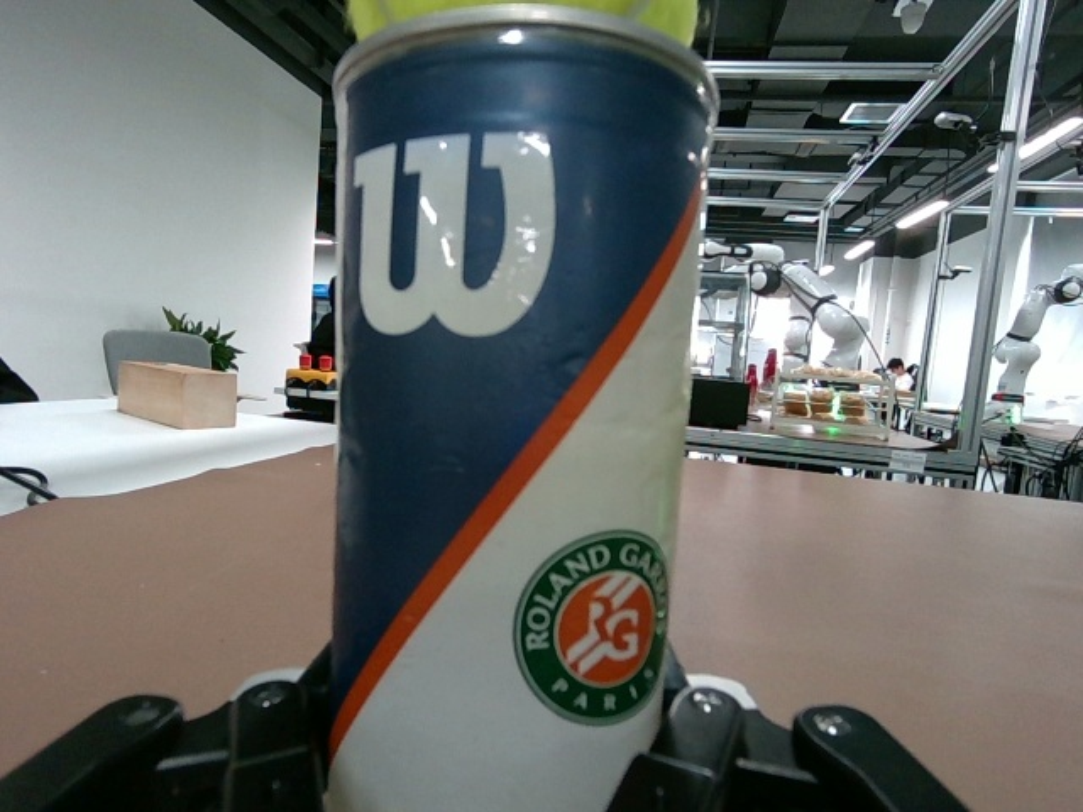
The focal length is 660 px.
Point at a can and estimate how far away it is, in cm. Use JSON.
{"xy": [525, 144], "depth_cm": 9.1}
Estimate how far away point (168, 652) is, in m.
0.322
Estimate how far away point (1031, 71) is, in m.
1.464
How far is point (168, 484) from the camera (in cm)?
65.3
